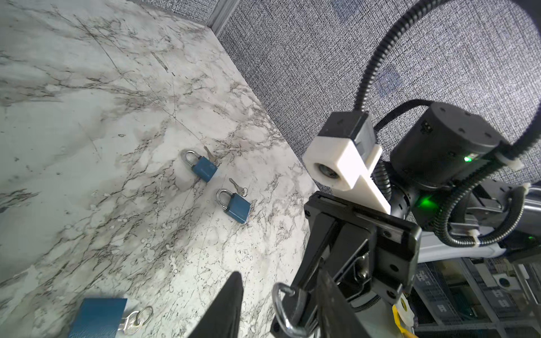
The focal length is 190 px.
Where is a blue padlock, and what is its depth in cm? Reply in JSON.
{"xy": [237, 209], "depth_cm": 35.3}
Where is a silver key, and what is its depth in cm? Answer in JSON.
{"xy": [241, 190], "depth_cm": 40.1}
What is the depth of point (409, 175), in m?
0.19
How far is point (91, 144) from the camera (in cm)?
24.5
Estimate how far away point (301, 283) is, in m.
0.15
